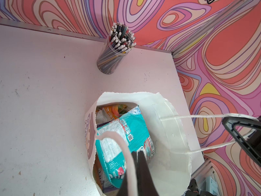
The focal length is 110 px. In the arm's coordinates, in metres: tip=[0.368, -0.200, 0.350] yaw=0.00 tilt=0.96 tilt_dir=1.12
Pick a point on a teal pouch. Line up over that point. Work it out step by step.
Teal pouch: pixel (122, 134)
Spot straight below the gripper: (95, 150)
Offset right in the picture ≈ 0.056 m
Offset up in the picture ≈ 0.027 m
Picture right, in the arm's axes = (cos(yaw), sin(yaw)) = (cos(0.00), sin(0.00)) = (1.000, 0.000)
Picture up, in the arm's axes = (-sin(yaw), cos(yaw)) = (0.000, 1.000)
Move = offset right × picture right + offset up × picture up = 0.056 × (1.000, 0.000) + 0.027 × (0.000, 1.000) = (0.056, 0.027) m
New position = tip + move = (0.368, -0.200) + (0.056, 0.027) = (0.424, -0.173) m
Distance to move = √(0.056² + 0.027²) = 0.062 m
Lined up to begin with (within 0.02 m)? 0.062 ≥ 0.02, so no
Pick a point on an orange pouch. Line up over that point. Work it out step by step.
Orange pouch: pixel (113, 110)
Spot straight below the gripper: (95, 150)
Offset right in the picture ≈ 0.049 m
Offset up in the picture ≈ 0.086 m
Picture right, in the arm's axes = (cos(yaw), sin(yaw)) = (cos(0.00), sin(0.00)) = (1.000, 0.000)
Picture up, in the arm's axes = (-sin(yaw), cos(yaw)) = (0.000, 1.000)
Move = offset right × picture right + offset up × picture up = 0.049 × (1.000, 0.000) + 0.086 × (0.000, 1.000) = (0.049, 0.086) m
New position = tip + move = (0.368, -0.200) + (0.049, 0.086) = (0.417, -0.114) m
Distance to move = √(0.049² + 0.086²) = 0.099 m
Lined up to begin with (within 0.02 m)? 0.099 ≥ 0.02, so no
